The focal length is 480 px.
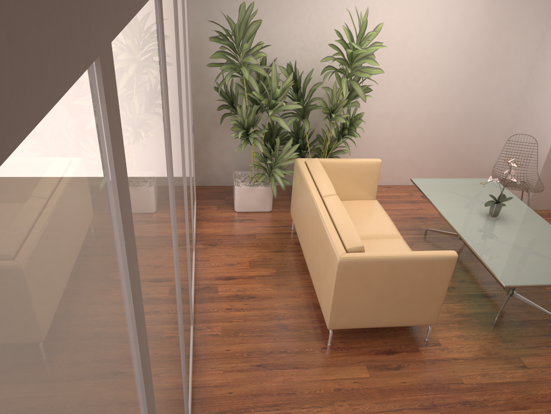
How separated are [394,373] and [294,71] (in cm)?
345

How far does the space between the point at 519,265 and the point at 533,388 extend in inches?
36.1

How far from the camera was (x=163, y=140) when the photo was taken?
161cm

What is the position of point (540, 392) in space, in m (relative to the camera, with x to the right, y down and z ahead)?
(1.85, 1.29, 3.23)

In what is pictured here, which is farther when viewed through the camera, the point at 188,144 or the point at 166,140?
the point at 188,144

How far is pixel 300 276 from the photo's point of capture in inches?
170

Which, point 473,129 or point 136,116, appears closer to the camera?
point 136,116

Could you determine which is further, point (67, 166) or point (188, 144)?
point (188, 144)

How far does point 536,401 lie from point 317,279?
5.70 ft

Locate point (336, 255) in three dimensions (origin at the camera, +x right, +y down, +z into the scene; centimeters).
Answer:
(41, 33, 323)

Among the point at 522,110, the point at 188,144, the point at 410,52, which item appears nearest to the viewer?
the point at 188,144

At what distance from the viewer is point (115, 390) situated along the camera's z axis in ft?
2.23

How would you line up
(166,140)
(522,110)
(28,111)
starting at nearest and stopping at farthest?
(28,111) < (166,140) < (522,110)

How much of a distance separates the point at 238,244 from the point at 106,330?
13.5 feet

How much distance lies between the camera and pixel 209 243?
4725 millimetres

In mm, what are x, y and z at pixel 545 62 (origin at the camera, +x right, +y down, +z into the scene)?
(3050, -1615, 5586)

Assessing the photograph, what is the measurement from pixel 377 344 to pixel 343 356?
0.31 metres

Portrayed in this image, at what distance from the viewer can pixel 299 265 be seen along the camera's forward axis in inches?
176

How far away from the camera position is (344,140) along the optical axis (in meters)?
5.61

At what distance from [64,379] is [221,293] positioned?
11.9 ft

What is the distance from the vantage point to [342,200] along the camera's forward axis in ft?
15.9

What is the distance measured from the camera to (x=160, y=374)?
4.20 feet

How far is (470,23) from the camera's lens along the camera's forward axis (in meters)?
5.43
